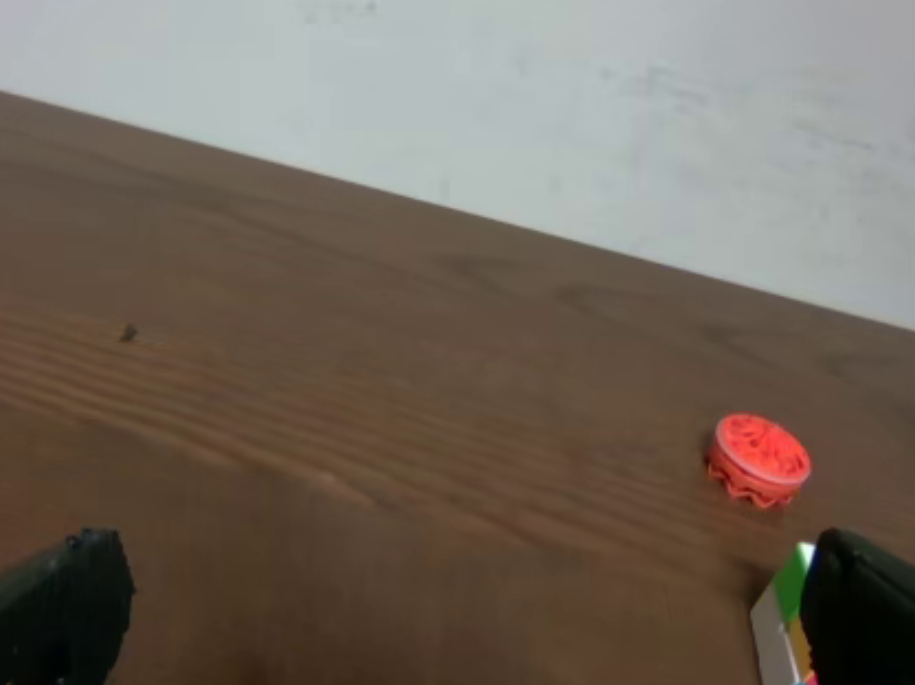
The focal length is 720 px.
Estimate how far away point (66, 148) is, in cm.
55.5
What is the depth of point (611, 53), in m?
0.532
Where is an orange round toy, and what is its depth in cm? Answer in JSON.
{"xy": [760, 459], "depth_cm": 37.7}
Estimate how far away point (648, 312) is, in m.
0.537
